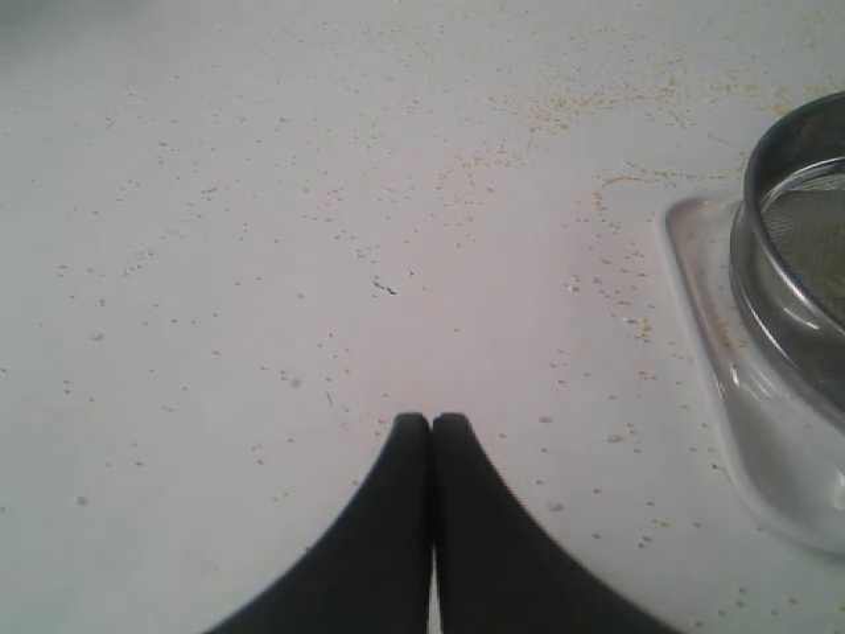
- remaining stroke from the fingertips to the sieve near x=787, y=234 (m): 0.22
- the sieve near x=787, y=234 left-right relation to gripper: right
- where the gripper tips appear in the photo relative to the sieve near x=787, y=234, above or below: below
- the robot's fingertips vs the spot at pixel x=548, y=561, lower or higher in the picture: higher
